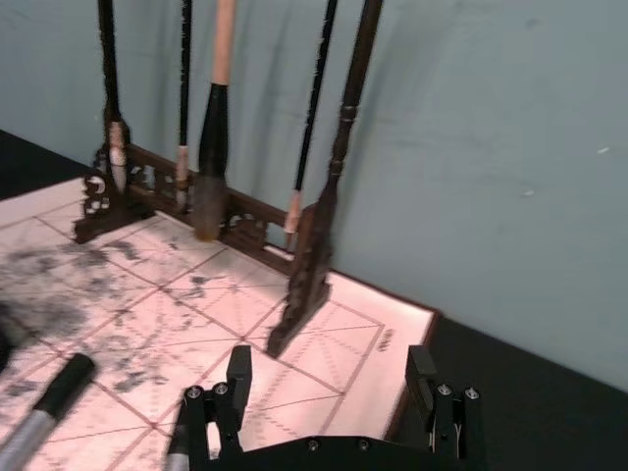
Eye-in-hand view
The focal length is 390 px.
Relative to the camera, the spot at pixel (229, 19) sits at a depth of 26.8 centimeters.
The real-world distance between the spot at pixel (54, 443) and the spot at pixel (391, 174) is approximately 34.9 centimeters.
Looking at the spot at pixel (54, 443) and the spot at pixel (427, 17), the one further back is the spot at pixel (427, 17).
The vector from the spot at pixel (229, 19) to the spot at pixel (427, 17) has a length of 17.6 centimeters.
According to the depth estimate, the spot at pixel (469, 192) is 37.3 centimeters from the camera.
